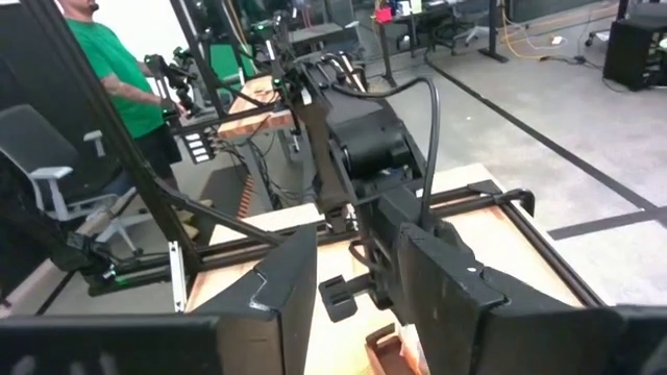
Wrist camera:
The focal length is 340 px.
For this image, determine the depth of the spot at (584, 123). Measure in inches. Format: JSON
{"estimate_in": 101.0}
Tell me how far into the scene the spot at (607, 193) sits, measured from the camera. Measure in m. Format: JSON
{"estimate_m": 1.894}
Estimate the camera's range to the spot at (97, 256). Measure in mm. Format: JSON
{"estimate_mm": 810}
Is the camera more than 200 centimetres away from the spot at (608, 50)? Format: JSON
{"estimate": true}
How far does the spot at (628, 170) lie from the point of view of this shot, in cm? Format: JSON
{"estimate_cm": 201.0}
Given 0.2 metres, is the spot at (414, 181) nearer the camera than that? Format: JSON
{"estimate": false}
